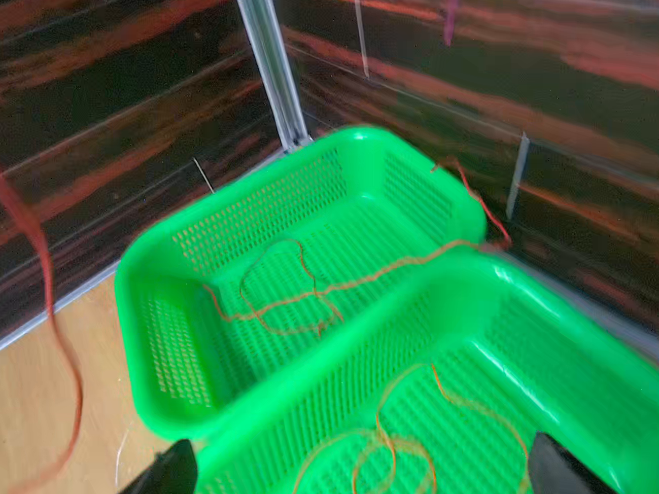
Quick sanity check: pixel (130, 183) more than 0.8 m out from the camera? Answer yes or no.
no
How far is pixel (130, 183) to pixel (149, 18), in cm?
Pixel (130, 183) and pixel (149, 18) sit about 23.3 cm from each other.
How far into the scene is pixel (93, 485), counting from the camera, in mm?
In this image, the depth of pixel (93, 485) is roughly 357 mm.
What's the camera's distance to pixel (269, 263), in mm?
Pixel (269, 263) is at a depth of 485 mm.
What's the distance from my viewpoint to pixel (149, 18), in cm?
Pixel (149, 18) sits 51.2 cm from the camera.
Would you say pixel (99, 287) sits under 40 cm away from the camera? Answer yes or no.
no
